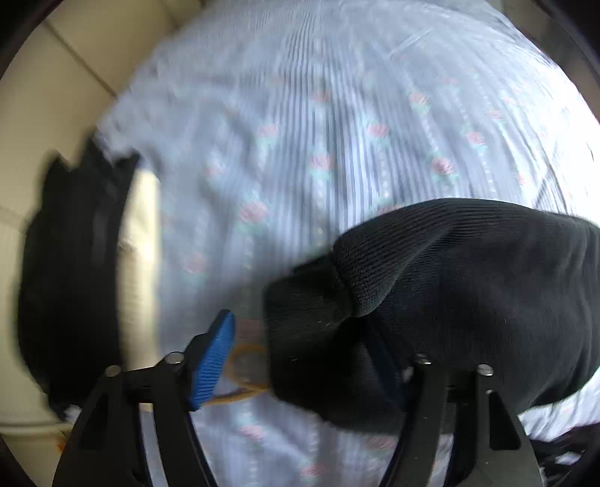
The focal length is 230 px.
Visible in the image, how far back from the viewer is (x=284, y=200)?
17.3 centimetres

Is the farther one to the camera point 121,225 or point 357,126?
point 357,126

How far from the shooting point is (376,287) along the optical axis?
0.326 feet

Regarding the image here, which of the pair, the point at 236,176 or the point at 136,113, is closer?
the point at 236,176

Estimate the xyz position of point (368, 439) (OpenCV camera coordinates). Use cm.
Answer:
(5.3, 13.9, 12.6)

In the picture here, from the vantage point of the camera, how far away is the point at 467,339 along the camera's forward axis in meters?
0.119

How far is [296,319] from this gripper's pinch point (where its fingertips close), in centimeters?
1.1

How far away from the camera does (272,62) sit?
22.3 cm

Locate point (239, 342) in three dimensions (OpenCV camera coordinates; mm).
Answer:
(-43, 64, 157)

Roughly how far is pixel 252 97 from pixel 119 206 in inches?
7.05

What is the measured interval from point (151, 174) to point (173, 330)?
17.1cm

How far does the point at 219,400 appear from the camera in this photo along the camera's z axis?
14.9cm

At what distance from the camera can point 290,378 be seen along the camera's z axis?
123 mm

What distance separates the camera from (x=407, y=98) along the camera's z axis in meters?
0.173

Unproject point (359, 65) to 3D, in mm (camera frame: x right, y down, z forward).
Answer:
(73, -224, 194)

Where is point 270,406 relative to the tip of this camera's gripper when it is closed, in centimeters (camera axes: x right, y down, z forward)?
(-2.0, 7.7, 1.3)

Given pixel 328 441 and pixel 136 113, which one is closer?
pixel 328 441

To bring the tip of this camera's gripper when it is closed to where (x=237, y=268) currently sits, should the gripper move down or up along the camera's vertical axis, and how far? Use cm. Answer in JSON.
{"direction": "up", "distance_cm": 2.5}

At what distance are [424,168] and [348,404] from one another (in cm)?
18.0

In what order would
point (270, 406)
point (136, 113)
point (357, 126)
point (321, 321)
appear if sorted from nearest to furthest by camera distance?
point (321, 321) → point (270, 406) → point (357, 126) → point (136, 113)

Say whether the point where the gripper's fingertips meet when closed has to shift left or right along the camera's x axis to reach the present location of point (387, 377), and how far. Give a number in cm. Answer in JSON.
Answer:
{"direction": "right", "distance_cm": 3.4}

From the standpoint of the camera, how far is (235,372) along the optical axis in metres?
0.152

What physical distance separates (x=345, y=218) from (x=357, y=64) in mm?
204

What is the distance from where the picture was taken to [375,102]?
7.04 inches

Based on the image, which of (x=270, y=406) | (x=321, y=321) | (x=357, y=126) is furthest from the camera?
(x=357, y=126)

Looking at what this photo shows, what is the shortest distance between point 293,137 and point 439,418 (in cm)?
21.3

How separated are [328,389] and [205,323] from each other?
10.5 centimetres
